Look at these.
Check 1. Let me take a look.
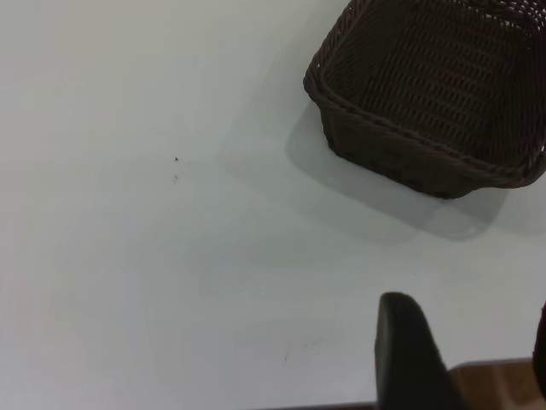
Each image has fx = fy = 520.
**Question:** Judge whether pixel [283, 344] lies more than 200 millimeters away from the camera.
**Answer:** Yes.

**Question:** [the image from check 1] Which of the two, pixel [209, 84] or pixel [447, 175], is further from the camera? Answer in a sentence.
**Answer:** From the camera's viewpoint, the farther of pixel [209, 84] and pixel [447, 175] is pixel [209, 84].

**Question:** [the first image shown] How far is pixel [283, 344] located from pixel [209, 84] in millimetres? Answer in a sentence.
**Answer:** In the real scene, pixel [283, 344] and pixel [209, 84] are separated by 275 millimeters, point to point.

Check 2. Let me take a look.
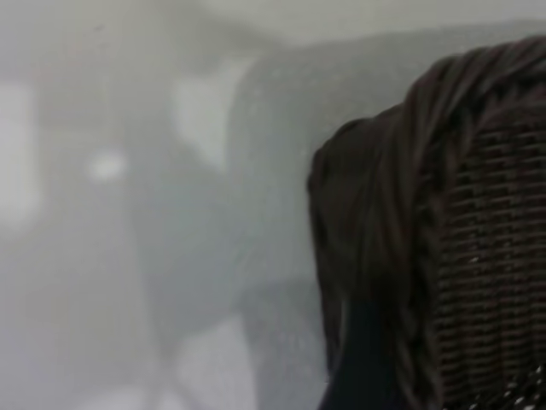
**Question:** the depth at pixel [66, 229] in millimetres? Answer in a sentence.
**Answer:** The estimated depth of pixel [66, 229] from the camera is 184 millimeters.

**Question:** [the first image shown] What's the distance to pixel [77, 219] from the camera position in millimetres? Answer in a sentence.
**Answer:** Pixel [77, 219] is at a depth of 466 millimeters.

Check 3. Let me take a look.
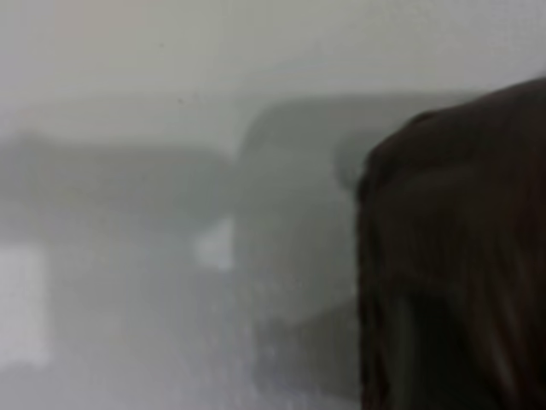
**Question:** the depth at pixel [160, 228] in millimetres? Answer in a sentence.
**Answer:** Measured from the camera, pixel [160, 228] is 172 millimeters away.

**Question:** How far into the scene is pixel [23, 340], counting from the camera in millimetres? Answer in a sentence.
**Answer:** Pixel [23, 340] has a depth from the camera of 158 millimeters.

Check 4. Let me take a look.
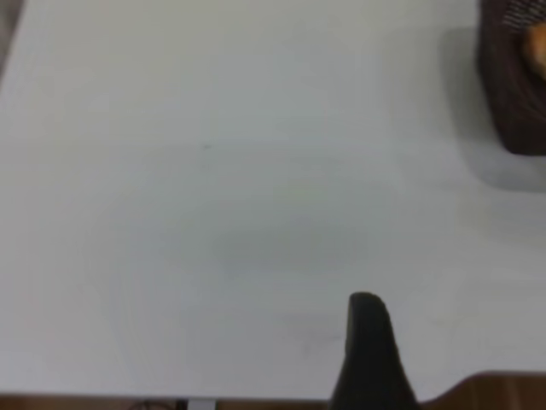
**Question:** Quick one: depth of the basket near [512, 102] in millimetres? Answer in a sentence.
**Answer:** Measured from the camera, the basket near [512, 102] is 442 millimeters away.

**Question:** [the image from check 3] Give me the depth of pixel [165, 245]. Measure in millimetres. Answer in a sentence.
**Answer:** The camera sees pixel [165, 245] at a depth of 172 millimeters.

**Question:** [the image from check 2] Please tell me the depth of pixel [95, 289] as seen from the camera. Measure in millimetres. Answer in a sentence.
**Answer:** The estimated depth of pixel [95, 289] from the camera is 191 millimeters.

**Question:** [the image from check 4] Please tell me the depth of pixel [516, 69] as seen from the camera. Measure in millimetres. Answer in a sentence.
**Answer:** Pixel [516, 69] has a depth from the camera of 436 millimeters.

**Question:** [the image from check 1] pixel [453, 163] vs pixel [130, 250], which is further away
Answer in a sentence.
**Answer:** Measured from the camera, the farther of pixel [453, 163] and pixel [130, 250] is pixel [130, 250].

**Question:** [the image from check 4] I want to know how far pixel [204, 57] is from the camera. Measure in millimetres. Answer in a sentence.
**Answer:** The camera sees pixel [204, 57] at a depth of 547 millimeters.

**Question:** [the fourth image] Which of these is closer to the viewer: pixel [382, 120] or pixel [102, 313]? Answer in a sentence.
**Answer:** Comparing pixel [382, 120] with pixel [102, 313], the nearer to the camera is pixel [102, 313].

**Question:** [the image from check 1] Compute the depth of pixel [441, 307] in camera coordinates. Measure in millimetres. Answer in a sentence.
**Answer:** The depth of pixel [441, 307] is 432 millimeters.

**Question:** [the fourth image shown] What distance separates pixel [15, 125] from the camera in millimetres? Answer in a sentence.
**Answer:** The camera sees pixel [15, 125] at a depth of 510 millimeters.

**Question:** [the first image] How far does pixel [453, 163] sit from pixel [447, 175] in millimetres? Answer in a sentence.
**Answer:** Pixel [447, 175] and pixel [453, 163] sit about 34 millimeters from each other.

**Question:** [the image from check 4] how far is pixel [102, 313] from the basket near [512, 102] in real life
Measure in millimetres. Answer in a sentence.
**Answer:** Pixel [102, 313] lies at a distance from the basket near [512, 102] of about 381 millimeters.

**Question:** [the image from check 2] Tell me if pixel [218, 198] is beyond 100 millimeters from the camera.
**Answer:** Yes.

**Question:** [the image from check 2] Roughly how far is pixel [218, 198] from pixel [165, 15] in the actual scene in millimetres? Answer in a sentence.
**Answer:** The Euclidean distance from pixel [218, 198] to pixel [165, 15] measures 69 millimeters.

